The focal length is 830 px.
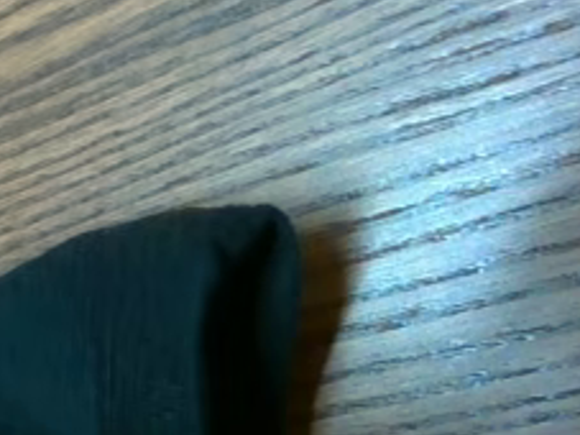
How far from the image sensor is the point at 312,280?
12.0 centimetres

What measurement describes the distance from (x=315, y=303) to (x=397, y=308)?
0.011 m

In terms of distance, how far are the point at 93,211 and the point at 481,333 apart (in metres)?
0.060

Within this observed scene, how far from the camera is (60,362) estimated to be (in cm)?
12.3

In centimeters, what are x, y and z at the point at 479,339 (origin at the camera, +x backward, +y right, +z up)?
(-11.3, 2.3, -1.5)

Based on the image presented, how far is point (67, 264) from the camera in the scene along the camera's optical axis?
126mm

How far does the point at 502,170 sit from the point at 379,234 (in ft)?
0.056

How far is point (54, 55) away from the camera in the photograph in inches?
5.25

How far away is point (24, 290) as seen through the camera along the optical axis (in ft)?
0.420

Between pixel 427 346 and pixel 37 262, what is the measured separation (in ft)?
0.201

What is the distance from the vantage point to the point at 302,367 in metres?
0.120

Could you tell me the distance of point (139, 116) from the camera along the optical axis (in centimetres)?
12.9

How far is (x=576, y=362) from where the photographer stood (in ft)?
0.361

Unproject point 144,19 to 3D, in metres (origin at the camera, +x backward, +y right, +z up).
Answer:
(-0.129, -0.023, 0.031)

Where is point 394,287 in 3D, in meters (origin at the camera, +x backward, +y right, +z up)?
(-0.116, 0.013, -0.009)

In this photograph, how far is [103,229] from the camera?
0.424 feet

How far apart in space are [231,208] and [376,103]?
25mm
